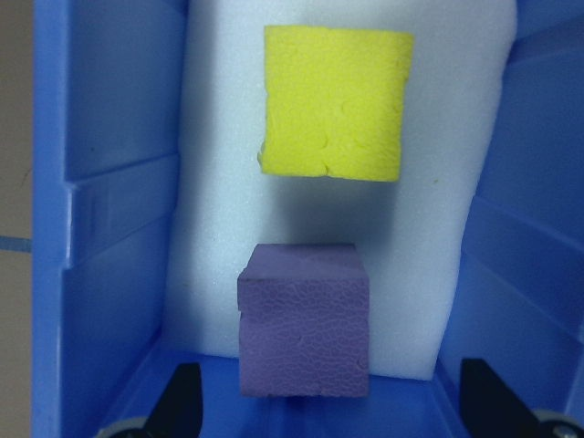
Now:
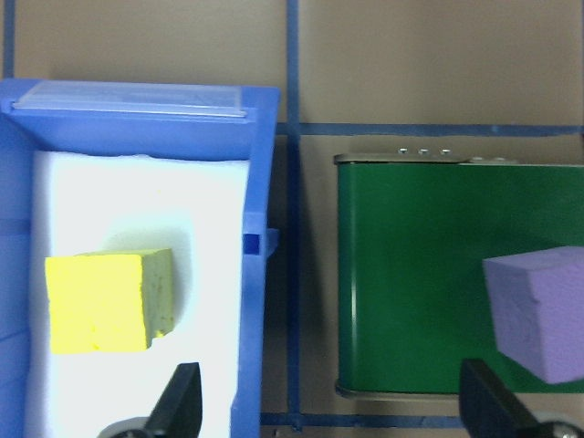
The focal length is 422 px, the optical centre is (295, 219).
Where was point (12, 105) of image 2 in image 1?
out of view
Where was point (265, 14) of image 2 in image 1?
out of view
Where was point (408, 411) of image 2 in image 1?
out of view
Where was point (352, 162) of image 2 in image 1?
out of view
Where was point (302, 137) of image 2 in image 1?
out of view
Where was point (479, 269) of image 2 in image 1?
out of view
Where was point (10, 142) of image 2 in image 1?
out of view
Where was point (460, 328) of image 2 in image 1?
out of view
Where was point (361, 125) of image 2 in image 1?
out of view
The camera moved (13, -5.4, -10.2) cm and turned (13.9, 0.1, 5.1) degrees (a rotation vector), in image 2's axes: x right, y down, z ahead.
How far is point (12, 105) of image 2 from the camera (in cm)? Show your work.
Same point in image 1: out of view, so can't triangulate
Estimated depth ≈ 27.8 cm
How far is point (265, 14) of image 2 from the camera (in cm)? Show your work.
Same point in image 1: out of view, so can't triangulate
Estimated depth ≈ 34.6 cm
